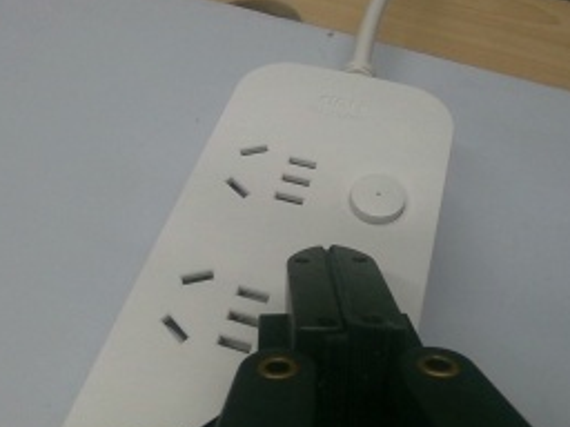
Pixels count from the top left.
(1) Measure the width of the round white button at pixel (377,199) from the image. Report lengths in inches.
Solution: 0.5 inches
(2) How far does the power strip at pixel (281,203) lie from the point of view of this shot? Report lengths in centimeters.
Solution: 12.4 centimeters
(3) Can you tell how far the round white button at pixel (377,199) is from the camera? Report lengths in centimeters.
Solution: 12.2 centimeters
